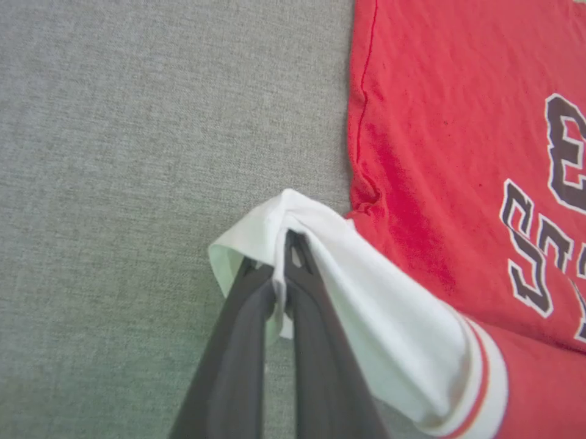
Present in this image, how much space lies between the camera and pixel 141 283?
110mm

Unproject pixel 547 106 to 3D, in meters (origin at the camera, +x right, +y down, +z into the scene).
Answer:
(0.166, -0.074, 0.200)

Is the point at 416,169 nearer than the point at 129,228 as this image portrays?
No

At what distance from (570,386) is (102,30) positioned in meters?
0.271

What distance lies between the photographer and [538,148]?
187mm

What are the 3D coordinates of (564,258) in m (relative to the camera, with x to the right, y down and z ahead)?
(0.153, 0.022, 0.176)

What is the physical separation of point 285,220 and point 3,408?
0.390 feet

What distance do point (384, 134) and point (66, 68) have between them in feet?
0.480

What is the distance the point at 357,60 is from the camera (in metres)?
0.156

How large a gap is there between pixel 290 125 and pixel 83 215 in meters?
0.096

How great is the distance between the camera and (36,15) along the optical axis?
11.6 centimetres

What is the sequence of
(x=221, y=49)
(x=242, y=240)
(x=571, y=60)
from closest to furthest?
(x=242, y=240), (x=221, y=49), (x=571, y=60)

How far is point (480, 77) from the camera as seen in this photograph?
18.5cm

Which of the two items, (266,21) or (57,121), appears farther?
(266,21)

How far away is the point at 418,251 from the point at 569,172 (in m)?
0.133

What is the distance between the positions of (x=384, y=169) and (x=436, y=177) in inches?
1.18

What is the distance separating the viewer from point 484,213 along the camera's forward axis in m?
0.160

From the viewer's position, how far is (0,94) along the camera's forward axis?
10.6 centimetres

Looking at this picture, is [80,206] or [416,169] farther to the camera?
[416,169]

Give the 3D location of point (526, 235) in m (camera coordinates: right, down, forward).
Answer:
(0.125, 0.008, 0.167)

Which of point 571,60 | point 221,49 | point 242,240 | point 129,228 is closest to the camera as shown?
point 242,240

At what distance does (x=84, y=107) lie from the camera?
0.114 meters

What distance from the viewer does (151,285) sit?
0.111 meters
